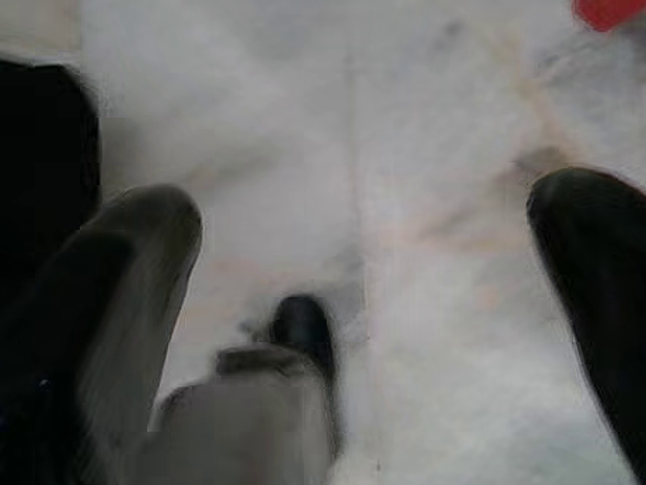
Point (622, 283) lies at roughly 76 millimetres from the camera.
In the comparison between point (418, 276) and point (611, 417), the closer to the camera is point (611, 417).
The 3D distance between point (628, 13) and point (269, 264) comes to 460 millimetres.
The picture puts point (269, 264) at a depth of 652 millimetres.
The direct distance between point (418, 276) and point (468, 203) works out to 100 millimetres.
